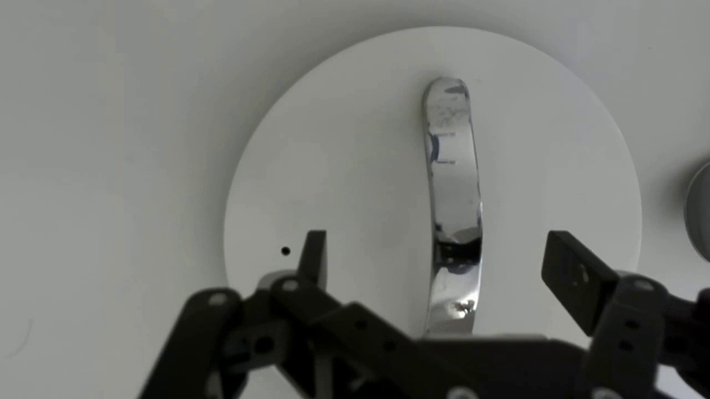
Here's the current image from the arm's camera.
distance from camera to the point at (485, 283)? 0.206 m.
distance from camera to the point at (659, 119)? 0.203 m.
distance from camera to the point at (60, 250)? 0.205 m.
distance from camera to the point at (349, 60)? 0.183 m.
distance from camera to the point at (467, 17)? 0.191 m.
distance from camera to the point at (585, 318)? 0.132 m.
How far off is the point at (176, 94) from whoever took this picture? 0.192 m.
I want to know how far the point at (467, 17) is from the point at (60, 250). 0.230 m.
